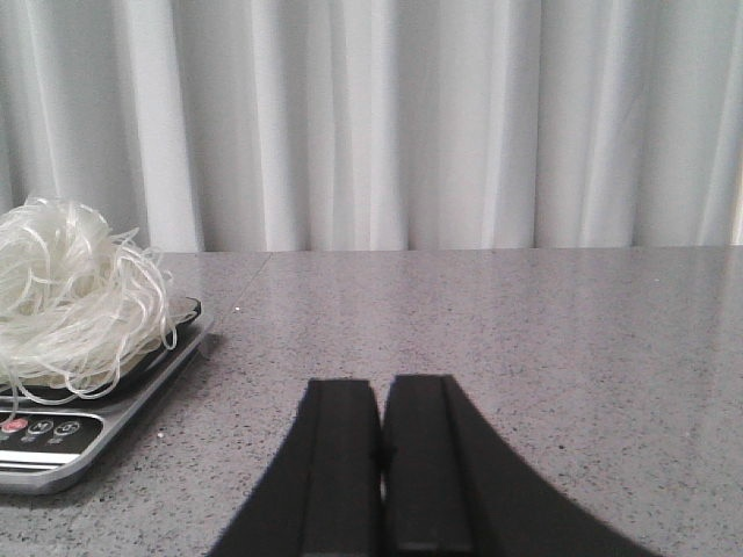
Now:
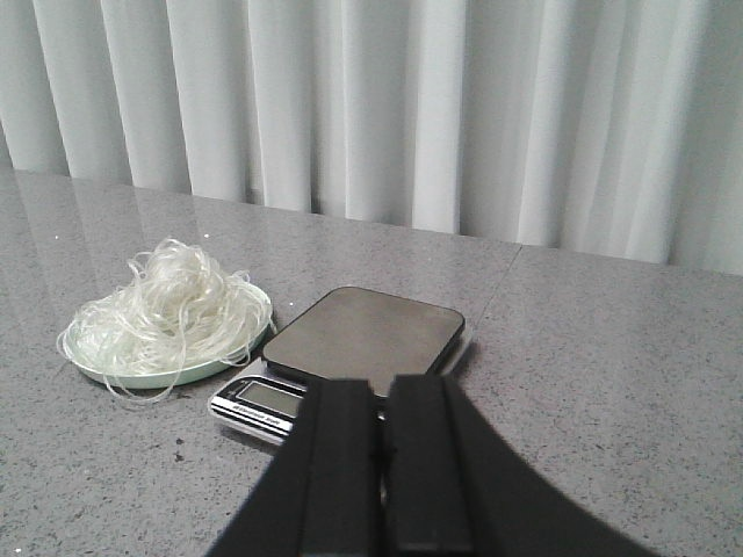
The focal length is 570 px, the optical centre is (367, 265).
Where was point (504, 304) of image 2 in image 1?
[255, 300]
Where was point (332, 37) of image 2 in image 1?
[24, 50]
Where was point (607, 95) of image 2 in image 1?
[326, 97]
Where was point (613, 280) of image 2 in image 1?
[361, 267]
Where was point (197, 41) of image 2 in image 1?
out of view
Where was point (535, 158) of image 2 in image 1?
[271, 164]
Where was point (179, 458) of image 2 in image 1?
out of view
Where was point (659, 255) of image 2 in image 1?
[399, 244]
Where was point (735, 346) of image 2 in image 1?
[470, 297]
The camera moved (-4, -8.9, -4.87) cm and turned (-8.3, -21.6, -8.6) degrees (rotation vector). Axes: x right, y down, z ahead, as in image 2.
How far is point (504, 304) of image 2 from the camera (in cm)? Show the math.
In image 1: (255, 300)
Lens distortion: small
Corrected for the turn = (255, 300) rotated by (8.3, 21.6, 8.6) degrees = (474, 216)
Parallax in y = 216 - 304 = -88 px
Pixels from centre = 216 - 265 = -49 px
Depth = (focal length × move down - pixels from centre × move ahead) / parallax = (570 × (-8.9) - (-49) × (-4.87)) / (-88) = (-5073 - 238.63) / (-88) = -5311.63 / (-88) = 60.4 cm
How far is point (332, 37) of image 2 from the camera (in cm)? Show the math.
In image 1: (24, 50)
Lens distortion: small
Corrected for the turn = (24, 50) rotated by (8.3, 21.6, 8.6) degrees = (297, -47)
Parallax in y = -47 - 37 = -84 px
Pixels from centre = -47 - 265 = -312 px
Depth = (focal length × move down - pixels from centre × move ahead) / parallax = (570 × (-8.9) - (-312) × (-4.87)) / (-84) = (-5073 - 1519.44) / (-84) = -6592.44 / (-84) = 78.5 cm
